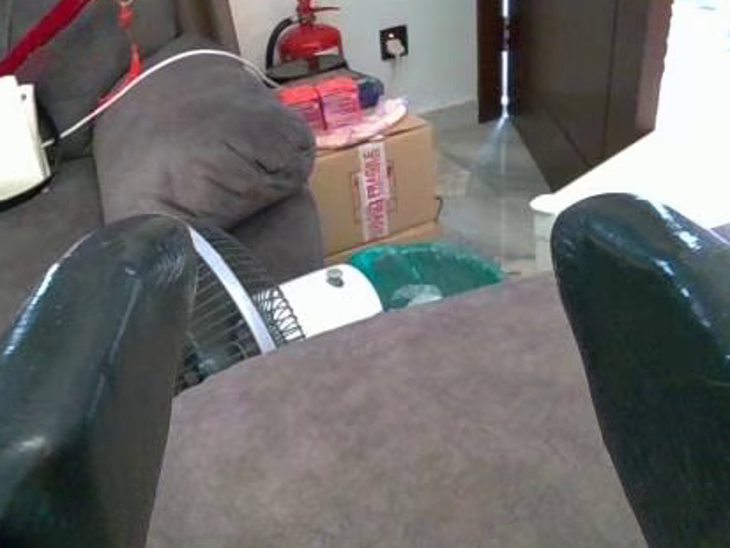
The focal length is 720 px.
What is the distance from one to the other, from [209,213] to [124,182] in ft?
0.429

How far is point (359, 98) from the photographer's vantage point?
1.167 m

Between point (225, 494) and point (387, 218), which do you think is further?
point (387, 218)

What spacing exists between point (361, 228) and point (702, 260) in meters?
1.125

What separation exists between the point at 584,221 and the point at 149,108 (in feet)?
3.160

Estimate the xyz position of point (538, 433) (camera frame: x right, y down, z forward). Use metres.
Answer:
(0.097, 0.091, 0.416)

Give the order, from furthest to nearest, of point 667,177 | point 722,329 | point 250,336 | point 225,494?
point 667,177
point 250,336
point 225,494
point 722,329

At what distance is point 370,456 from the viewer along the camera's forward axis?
40.4 centimetres

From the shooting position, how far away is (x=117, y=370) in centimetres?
6.4

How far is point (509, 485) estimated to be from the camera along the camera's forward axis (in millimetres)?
397

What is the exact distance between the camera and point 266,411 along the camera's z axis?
0.434m

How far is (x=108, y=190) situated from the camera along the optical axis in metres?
0.898

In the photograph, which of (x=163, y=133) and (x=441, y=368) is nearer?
(x=441, y=368)

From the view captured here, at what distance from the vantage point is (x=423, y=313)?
0.509 m

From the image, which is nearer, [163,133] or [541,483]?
[541,483]

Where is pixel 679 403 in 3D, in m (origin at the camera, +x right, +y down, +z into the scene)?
(0.031, 0.013, 0.075)

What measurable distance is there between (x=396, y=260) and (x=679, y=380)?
1.050m

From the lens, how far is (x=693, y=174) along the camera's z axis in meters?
1.087

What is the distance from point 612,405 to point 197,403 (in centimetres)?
40.4

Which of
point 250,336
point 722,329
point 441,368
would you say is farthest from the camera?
point 250,336

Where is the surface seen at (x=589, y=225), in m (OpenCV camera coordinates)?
(0.028, -0.006, 0.094)

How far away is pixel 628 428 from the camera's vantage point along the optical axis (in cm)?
8.6

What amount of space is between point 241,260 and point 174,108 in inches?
14.57
